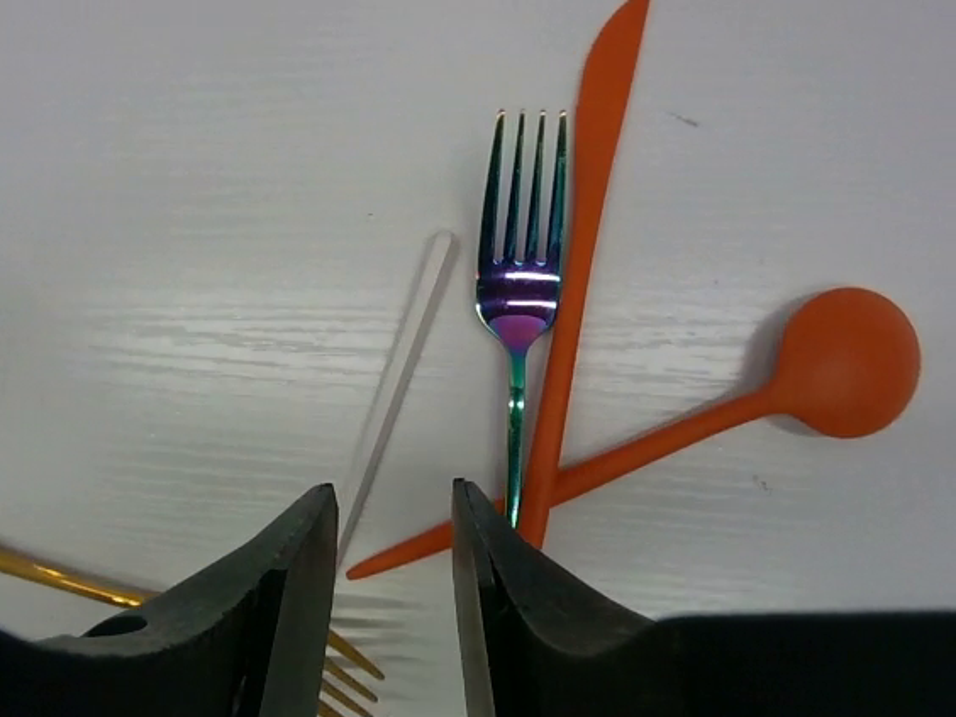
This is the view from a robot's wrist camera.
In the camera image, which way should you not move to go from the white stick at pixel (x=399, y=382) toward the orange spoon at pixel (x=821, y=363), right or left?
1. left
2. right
1. left

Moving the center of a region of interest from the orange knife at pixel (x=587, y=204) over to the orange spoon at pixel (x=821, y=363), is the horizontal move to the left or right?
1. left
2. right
2. right

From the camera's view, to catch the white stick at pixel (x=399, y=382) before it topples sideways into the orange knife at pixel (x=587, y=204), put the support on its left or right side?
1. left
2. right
2. right

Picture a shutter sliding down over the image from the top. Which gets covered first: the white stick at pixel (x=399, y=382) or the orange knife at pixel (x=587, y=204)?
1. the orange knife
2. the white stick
1. the orange knife

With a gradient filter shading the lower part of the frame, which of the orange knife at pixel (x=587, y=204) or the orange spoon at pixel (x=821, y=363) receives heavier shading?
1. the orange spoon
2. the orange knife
1. the orange spoon

